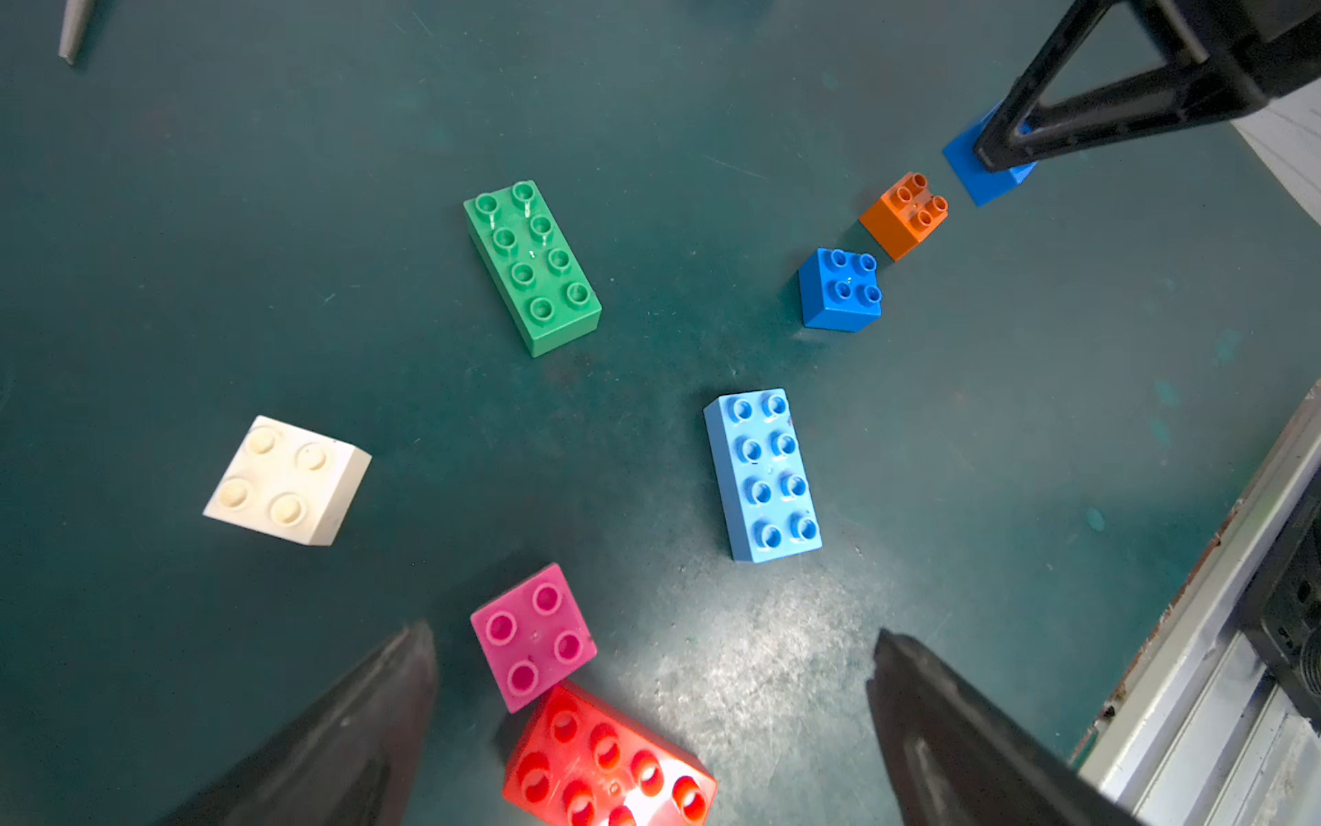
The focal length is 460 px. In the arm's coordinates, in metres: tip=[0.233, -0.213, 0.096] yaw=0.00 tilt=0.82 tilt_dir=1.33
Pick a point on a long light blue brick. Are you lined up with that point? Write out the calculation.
Long light blue brick: pixel (764, 473)
Where the gripper would land if it went straight down: (600, 620)
Offset right in the image ≈ 0.061 m
Offset up in the image ≈ 0.051 m
Image right, in the arm's axes = (cos(yaw), sin(yaw)) = (cos(0.00), sin(0.00)) = (1.000, 0.000)
Image up, in the arm's axes = (-sin(yaw), cos(yaw)) = (0.000, 1.000)
Move = offset right × image right + offset up × image up = 0.061 × (1.000, 0.000) + 0.051 × (0.000, 1.000) = (0.061, 0.051) m
Target = tip + move = (0.233, -0.213) + (0.061, 0.051) = (0.294, -0.162) m
Distance to move = √(0.061² + 0.051²) = 0.080 m
Lined up (within 0.02 m)? 0.080 ≥ 0.02, so no
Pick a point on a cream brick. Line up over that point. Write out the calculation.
Cream brick: pixel (287, 480)
Where the gripper would land if it went straight down: (600, 620)
Offset right in the image ≈ -0.104 m
Offset up in the image ≈ 0.042 m
Image right, in the arm's axes = (cos(yaw), sin(yaw)) = (cos(0.00), sin(0.00)) = (1.000, 0.000)
Image up, in the arm's axes = (-sin(yaw), cos(yaw)) = (0.000, 1.000)
Move = offset right × image right + offset up × image up = -0.104 × (1.000, 0.000) + 0.042 × (0.000, 1.000) = (-0.104, 0.042) m
Target = tip + move = (0.233, -0.213) + (-0.104, 0.042) = (0.129, -0.171) m
Distance to move = √((-0.104)² + 0.042²) = 0.112 m
Lined up before moving (within 0.02 m)? 0.112 ≥ 0.02, so no
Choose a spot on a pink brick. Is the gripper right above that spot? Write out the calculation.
Pink brick: pixel (532, 637)
Where the gripper would land if it went straight down: (600, 620)
Offset right in the image ≈ -0.025 m
Offset up in the image ≈ -0.002 m
Image right, in the arm's axes = (cos(yaw), sin(yaw)) = (cos(0.00), sin(0.00)) = (1.000, 0.000)
Image up, in the arm's axes = (-sin(yaw), cos(yaw)) = (0.000, 1.000)
Move = offset right × image right + offset up × image up = -0.025 × (1.000, 0.000) + (-0.002) × (0.000, 1.000) = (-0.025, -0.002) m
Target = tip + move = (0.233, -0.213) + (-0.025, -0.002) = (0.208, -0.215) m
Distance to move = √((-0.025)² + (-0.002)²) = 0.025 m
Lined up (within 0.02 m)? 0.025 ≥ 0.02, so no
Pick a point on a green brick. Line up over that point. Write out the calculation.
Green brick: pixel (532, 266)
Where the gripper would land if it went straight down: (600, 620)
Offset right in the image ≈ -0.035 m
Offset up in the image ≈ 0.123 m
Image right, in the arm's axes = (cos(yaw), sin(yaw)) = (cos(0.00), sin(0.00)) = (1.000, 0.000)
Image up, in the arm's axes = (-sin(yaw), cos(yaw)) = (0.000, 1.000)
Move = offset right × image right + offset up × image up = -0.035 × (1.000, 0.000) + 0.123 × (0.000, 1.000) = (-0.035, 0.123) m
Target = tip + move = (0.233, -0.213) + (-0.035, 0.123) = (0.198, -0.090) m
Distance to move = √((-0.035)² + 0.123²) = 0.128 m
Lined up before moving (within 0.02 m)? 0.128 ≥ 0.02, so no
